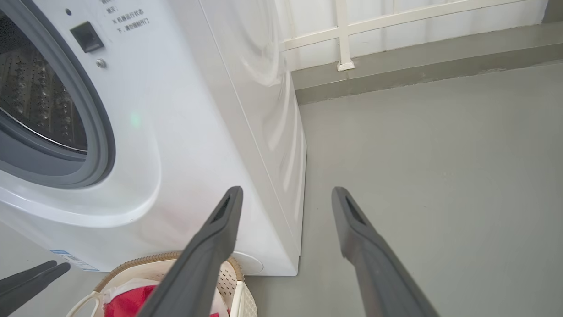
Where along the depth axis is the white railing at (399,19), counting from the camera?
744 mm.
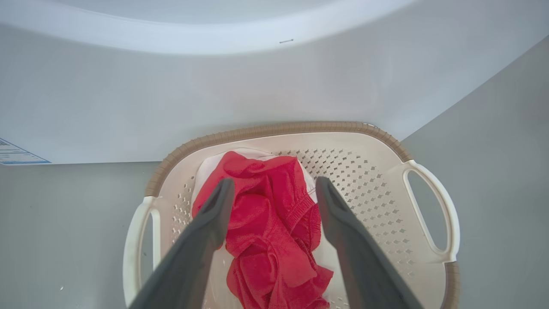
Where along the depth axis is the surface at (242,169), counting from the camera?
200 mm.
